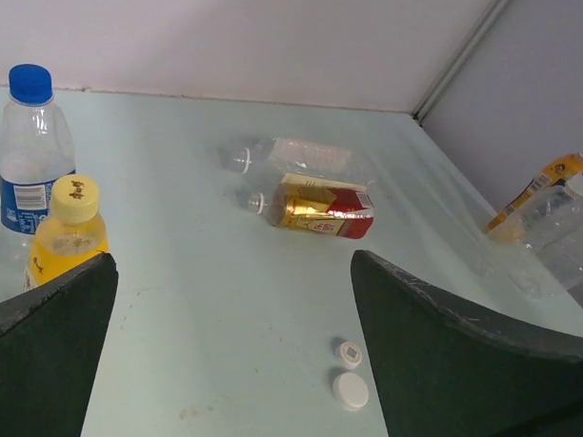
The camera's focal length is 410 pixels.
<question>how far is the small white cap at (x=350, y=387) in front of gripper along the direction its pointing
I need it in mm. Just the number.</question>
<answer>56</answer>
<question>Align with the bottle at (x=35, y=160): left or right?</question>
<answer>left</answer>
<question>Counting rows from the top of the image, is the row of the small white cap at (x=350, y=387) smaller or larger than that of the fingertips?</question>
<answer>larger</answer>
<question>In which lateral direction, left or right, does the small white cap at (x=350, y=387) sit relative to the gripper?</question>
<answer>right</answer>
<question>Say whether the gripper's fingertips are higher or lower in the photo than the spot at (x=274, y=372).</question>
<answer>higher</answer>
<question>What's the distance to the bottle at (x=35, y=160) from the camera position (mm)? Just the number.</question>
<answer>346</answer>
